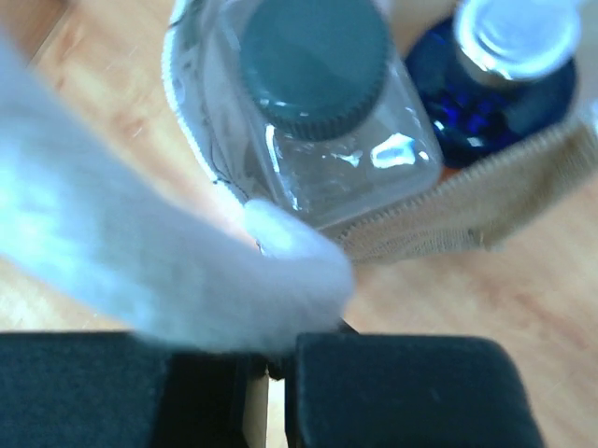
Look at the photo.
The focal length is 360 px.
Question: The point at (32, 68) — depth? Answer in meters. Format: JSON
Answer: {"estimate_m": 0.296}

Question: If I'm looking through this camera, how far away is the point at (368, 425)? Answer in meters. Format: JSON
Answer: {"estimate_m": 0.029}

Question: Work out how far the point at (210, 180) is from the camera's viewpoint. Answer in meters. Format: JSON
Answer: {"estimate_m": 0.277}

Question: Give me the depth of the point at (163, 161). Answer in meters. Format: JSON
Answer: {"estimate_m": 0.283}

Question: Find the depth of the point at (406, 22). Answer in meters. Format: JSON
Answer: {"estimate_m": 0.245}

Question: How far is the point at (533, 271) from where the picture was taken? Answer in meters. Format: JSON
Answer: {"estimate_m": 0.242}

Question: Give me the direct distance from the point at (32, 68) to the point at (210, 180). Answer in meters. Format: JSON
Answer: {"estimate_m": 0.180}

